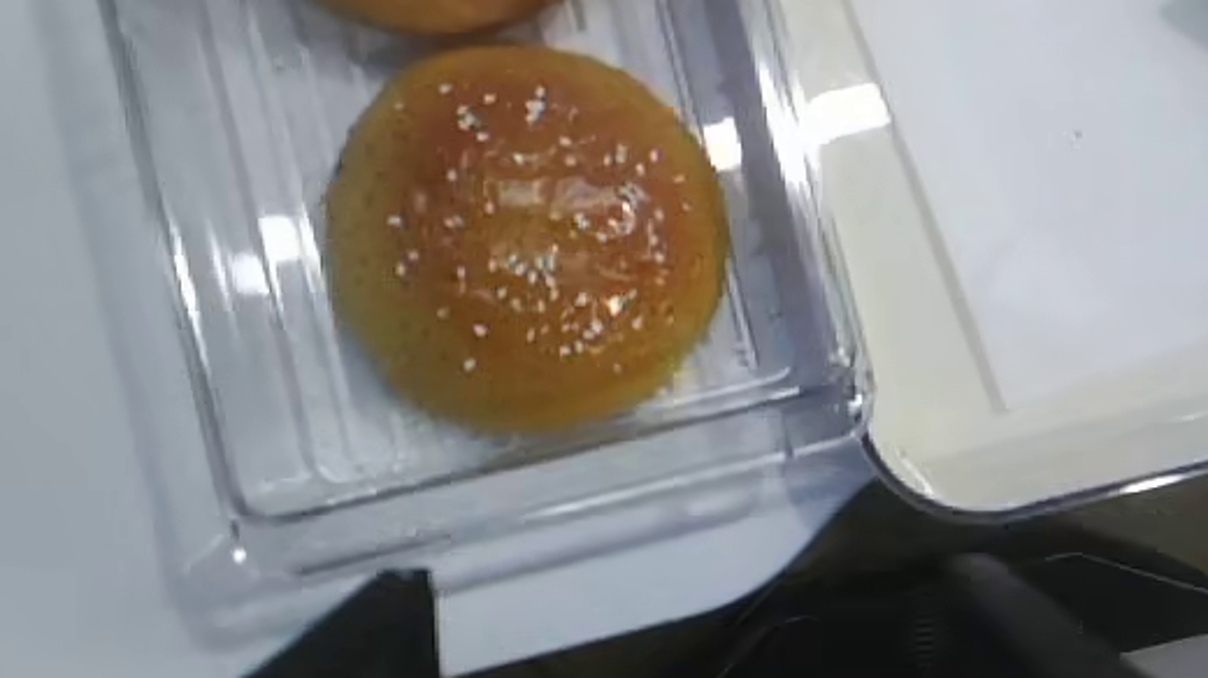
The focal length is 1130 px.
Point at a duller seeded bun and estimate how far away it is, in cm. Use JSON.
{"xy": [526, 237], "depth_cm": 22.0}
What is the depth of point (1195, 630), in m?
1.08
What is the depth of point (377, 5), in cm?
26.0
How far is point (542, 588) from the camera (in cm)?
28.1
